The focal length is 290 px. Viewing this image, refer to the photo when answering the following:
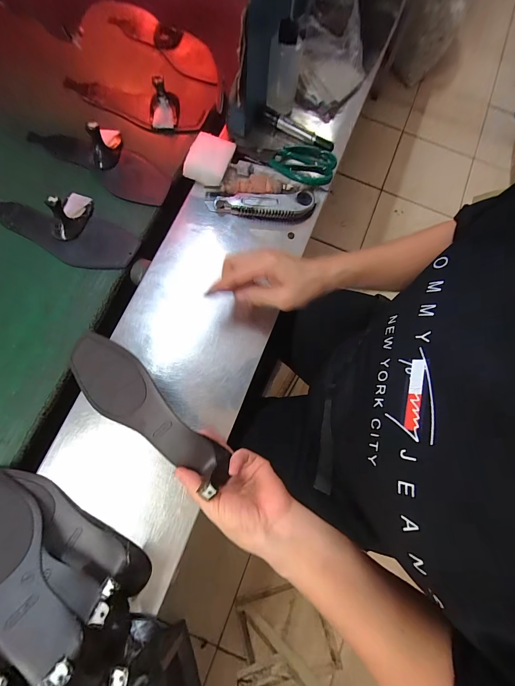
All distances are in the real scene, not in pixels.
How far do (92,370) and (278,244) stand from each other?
307mm

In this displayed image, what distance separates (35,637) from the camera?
0.258 metres

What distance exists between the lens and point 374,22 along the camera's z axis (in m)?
0.461

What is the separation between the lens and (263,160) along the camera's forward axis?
46.1 cm

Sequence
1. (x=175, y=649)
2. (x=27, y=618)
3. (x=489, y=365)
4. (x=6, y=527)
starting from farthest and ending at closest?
(x=175, y=649)
(x=6, y=527)
(x=27, y=618)
(x=489, y=365)

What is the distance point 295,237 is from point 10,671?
55.3 cm

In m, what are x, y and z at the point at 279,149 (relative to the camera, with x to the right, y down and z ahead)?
(0.035, -0.314, 0.469)

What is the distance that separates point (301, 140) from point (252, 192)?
141 mm

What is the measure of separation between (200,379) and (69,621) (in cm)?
26.1

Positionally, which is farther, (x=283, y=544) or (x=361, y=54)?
(x=361, y=54)

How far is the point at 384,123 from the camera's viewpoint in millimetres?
1380

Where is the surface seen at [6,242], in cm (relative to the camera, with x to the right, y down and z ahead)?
(-37.3, -14.9, 43.0)

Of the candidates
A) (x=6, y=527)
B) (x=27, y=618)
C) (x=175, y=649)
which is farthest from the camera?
(x=175, y=649)

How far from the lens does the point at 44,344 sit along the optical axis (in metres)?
0.399

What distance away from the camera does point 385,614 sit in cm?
24.9

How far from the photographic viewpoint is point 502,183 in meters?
1.433

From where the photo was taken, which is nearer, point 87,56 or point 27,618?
point 27,618

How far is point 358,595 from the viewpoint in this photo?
25.6 cm

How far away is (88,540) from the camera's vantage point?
1.062 ft

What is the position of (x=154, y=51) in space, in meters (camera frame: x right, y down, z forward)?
(-0.206, -0.582, 0.578)

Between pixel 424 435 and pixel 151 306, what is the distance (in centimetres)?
35.1

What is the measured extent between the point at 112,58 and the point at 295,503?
0.990 metres

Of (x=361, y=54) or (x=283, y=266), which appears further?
(x=361, y=54)
